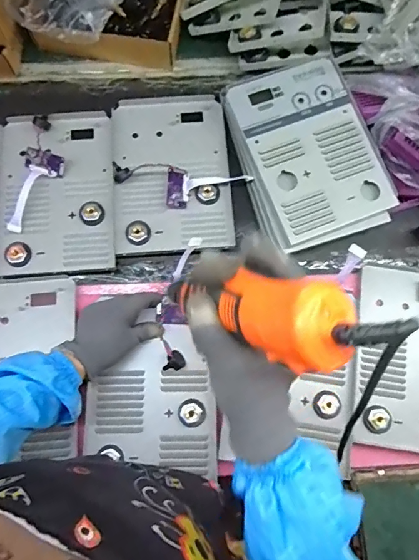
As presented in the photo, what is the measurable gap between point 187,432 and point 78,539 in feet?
1.147

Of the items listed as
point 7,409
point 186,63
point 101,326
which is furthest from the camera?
point 186,63

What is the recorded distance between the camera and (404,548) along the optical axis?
618 millimetres

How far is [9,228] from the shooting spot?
665mm

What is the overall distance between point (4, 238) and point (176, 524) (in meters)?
0.491

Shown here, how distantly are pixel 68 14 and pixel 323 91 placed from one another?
1.365 ft

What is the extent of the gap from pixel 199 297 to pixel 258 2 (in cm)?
66.4

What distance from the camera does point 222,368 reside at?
0.295 m

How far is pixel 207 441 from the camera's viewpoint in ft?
2.000

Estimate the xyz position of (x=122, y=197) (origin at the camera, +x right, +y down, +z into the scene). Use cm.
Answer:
(-13.6, -13.0, 68.6)

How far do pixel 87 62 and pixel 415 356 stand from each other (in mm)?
713

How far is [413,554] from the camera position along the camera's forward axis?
61.5cm

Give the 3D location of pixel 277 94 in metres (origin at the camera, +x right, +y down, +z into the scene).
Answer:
(0.107, -0.288, 0.681)

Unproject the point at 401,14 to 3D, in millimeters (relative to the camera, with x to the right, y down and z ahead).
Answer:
(283, -392, 646)

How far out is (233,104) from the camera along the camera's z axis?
0.676 meters

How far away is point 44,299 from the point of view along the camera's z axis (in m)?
0.653

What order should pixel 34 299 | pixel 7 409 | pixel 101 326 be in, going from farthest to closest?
1. pixel 34 299
2. pixel 101 326
3. pixel 7 409

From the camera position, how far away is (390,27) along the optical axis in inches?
26.06

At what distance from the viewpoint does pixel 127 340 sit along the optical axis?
59.2 centimetres

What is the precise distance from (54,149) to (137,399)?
1.374ft

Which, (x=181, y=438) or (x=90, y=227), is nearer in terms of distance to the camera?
(x=181, y=438)

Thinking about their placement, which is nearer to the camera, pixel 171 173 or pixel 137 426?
pixel 137 426
